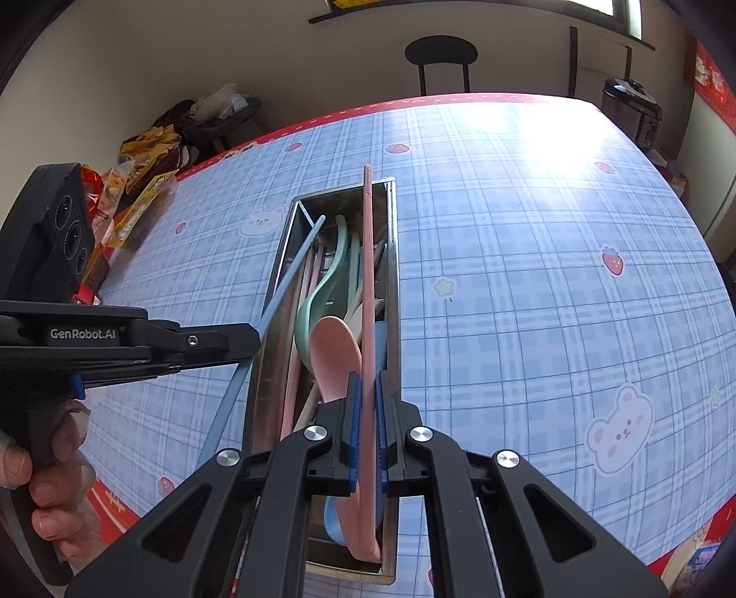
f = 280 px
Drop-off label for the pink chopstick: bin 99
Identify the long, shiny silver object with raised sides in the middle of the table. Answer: It is a metal utensil box holding spoons and chopsticks.
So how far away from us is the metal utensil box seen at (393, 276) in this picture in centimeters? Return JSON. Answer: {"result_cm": 17.4}
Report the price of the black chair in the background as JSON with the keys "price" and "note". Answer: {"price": null, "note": "The price can't be told from the photo."}
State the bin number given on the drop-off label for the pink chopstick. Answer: Bin 99
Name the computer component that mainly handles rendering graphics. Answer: The GPU (graphics processing unit)
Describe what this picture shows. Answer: Black grippers hold a pink chopstick and a blue one over a metal box of colorful utensils on a table with a blue plaid cover.
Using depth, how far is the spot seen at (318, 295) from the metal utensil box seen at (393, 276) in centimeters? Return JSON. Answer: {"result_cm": 5.9}
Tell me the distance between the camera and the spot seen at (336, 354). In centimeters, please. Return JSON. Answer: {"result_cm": 15.9}
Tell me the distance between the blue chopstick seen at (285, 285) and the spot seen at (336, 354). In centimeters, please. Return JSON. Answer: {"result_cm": 6.5}
